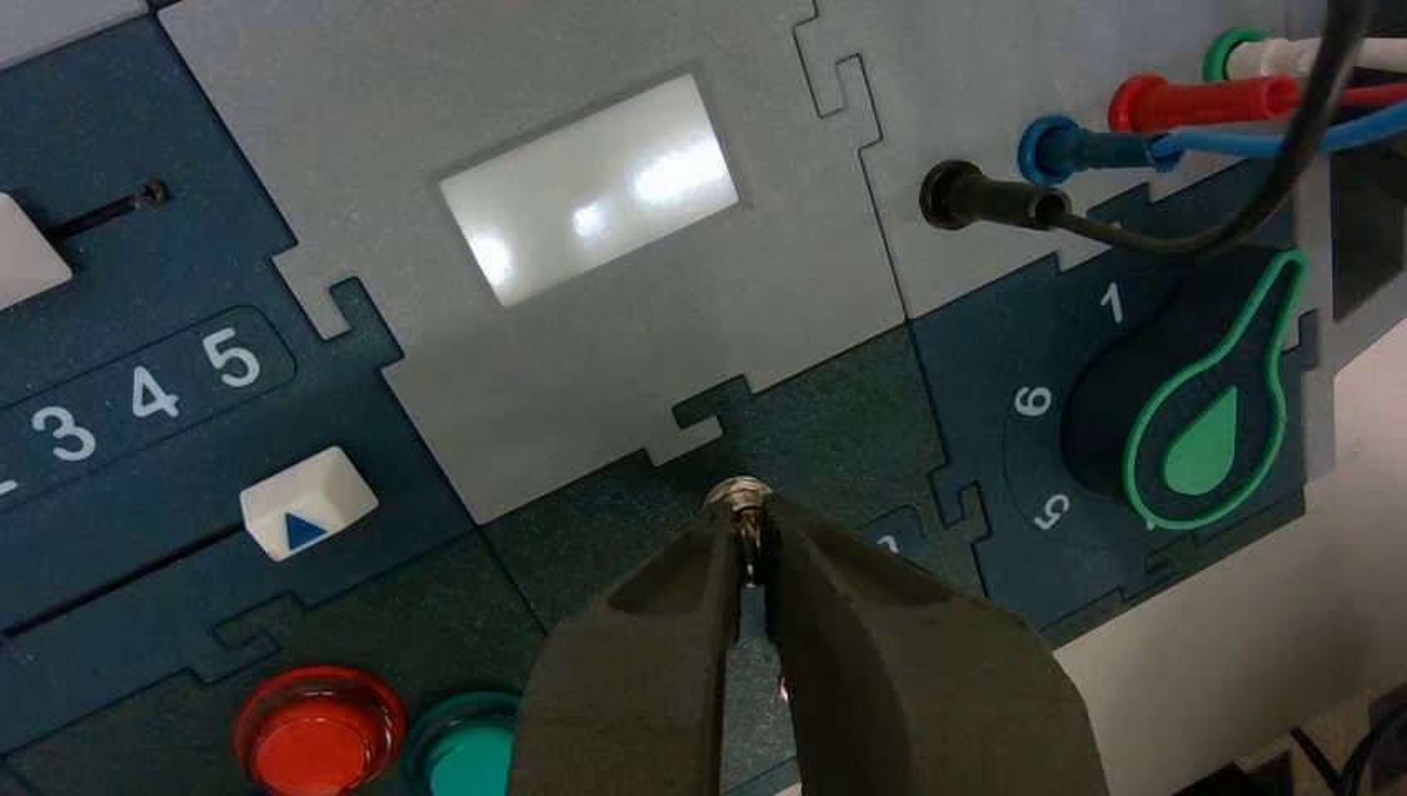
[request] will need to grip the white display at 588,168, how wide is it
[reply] Somewhere near 2.4 cm.
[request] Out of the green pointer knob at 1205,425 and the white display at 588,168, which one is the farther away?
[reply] The green pointer knob, by depth.
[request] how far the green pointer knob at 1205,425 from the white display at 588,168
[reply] About 14.1 cm.
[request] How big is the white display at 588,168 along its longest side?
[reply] About 4.9 cm, I think.
